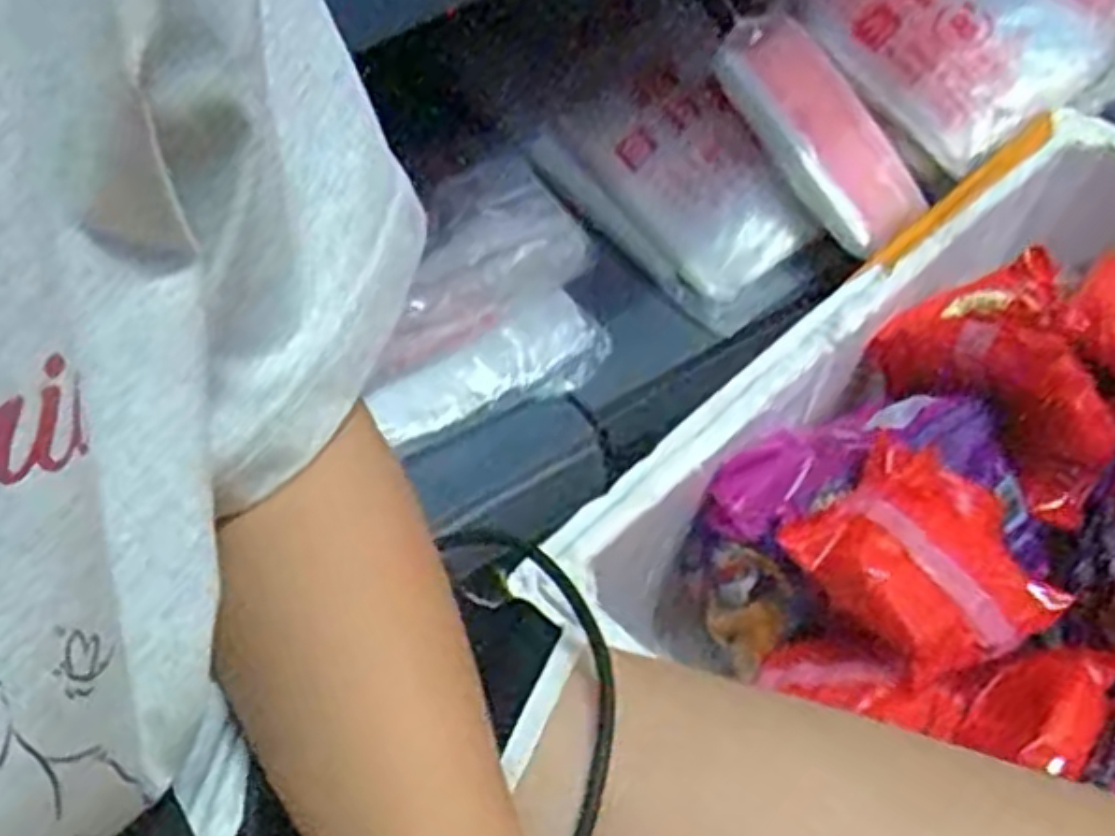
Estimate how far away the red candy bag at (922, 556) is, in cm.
61.5
